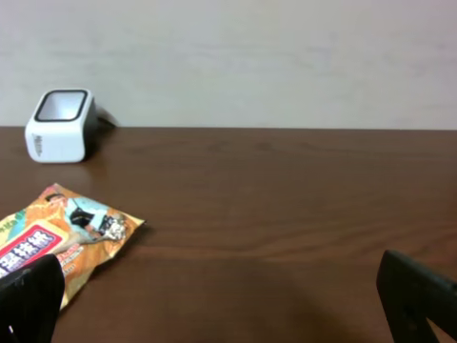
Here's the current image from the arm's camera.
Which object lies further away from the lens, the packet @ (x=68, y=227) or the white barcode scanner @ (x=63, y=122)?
the white barcode scanner
